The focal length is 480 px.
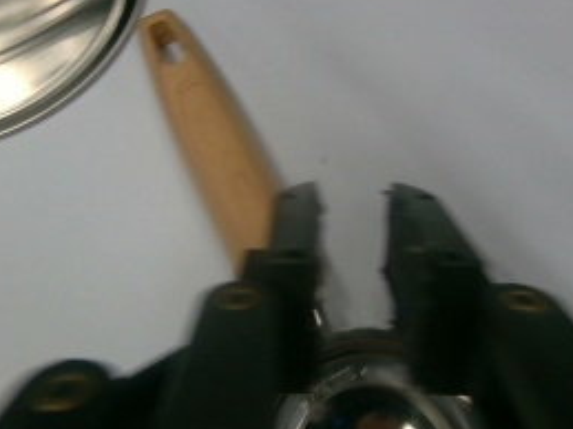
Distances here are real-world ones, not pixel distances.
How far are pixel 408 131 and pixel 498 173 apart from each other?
34 mm

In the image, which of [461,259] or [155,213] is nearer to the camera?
[461,259]

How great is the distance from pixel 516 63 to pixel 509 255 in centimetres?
7.4

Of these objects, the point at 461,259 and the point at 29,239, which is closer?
the point at 461,259

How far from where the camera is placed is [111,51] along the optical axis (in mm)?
183

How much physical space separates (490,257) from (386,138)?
5.3 cm

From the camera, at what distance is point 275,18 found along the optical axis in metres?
0.187

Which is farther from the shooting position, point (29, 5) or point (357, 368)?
point (29, 5)

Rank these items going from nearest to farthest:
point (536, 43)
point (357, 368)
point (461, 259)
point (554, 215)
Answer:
point (461, 259) < point (357, 368) < point (554, 215) < point (536, 43)

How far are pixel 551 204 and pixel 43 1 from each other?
0.203m

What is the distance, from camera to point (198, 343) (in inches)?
2.54

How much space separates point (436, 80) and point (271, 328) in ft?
0.451

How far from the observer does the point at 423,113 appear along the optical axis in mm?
170

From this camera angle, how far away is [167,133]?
17.4 cm

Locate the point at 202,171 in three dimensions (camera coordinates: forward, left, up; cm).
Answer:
(15.1, 2.6, 1.4)

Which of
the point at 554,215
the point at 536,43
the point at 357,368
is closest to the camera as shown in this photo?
the point at 357,368

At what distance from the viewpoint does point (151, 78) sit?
0.174 meters

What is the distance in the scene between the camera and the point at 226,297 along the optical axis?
0.074 m

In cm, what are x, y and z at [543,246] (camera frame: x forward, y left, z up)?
(15.2, -8.3, -1.0)

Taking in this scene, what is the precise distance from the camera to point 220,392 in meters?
0.056

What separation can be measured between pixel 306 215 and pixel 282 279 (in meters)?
0.020

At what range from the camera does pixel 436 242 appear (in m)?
0.083

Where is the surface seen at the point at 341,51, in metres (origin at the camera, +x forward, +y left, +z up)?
(0.180, -0.021, 0.062)
